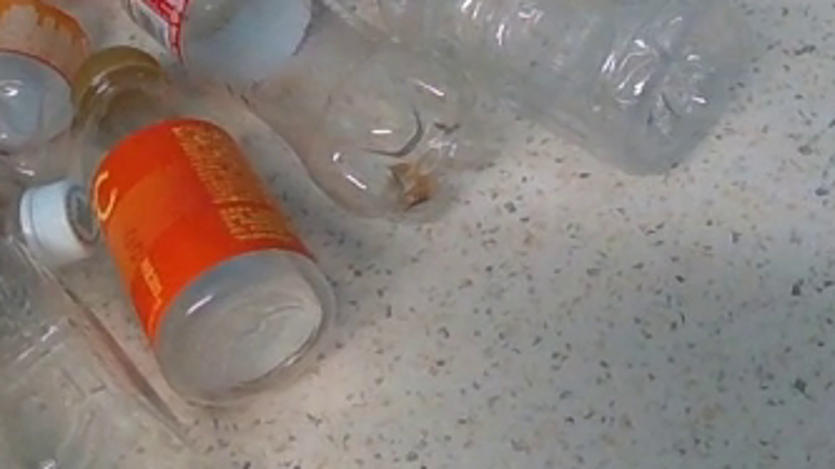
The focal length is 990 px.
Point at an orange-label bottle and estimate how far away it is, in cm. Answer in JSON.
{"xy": [181, 199], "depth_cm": 31.3}
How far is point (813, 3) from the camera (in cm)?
36.2
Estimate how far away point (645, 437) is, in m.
0.285
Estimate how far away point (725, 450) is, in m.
0.276
